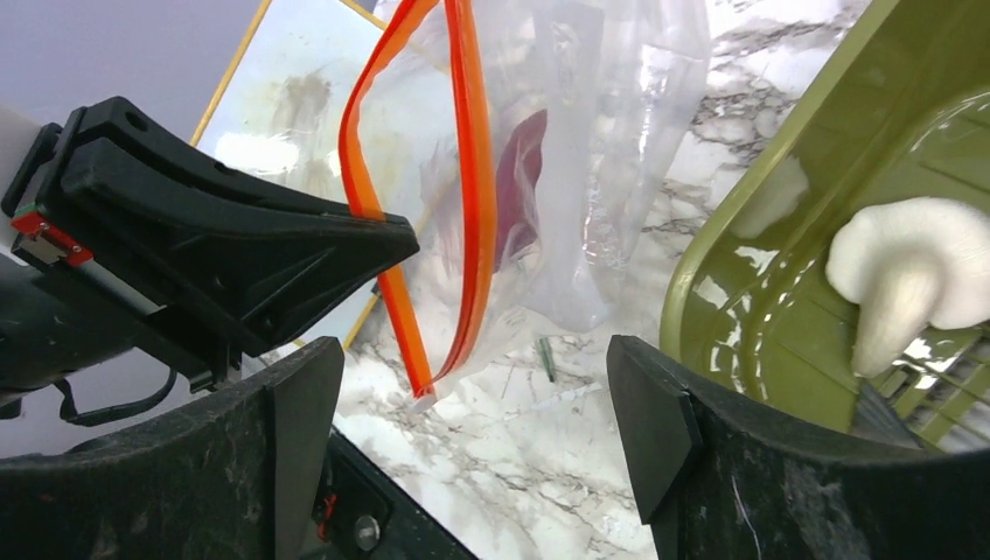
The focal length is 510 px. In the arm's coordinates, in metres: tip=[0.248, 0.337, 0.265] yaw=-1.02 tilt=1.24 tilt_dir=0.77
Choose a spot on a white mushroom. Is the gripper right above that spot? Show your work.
White mushroom: pixel (908, 256)
Going straight down, the gripper lands at: (680, 397)
Gap right in the image ≈ 0.134 m
Gap up in the image ≈ 0.060 m
Image right, in the arm's axes = (cos(yaw), sin(yaw)) = (cos(-1.02), sin(-1.02)) = (0.523, -0.852)
Image up, in the arm's axes = (-sin(yaw), cos(yaw)) = (0.852, 0.523)
Move = gap right × image right + gap up × image up = 0.134 × (0.523, -0.852) + 0.060 × (0.852, 0.523) = (0.121, -0.083) m
Target = tip + move = (0.248, 0.337) + (0.121, -0.083) = (0.369, 0.254) m
Distance to move = √(0.121² + (-0.083)²) = 0.147 m
Lined up (within 0.02 m)? 0.147 ≥ 0.02, so no
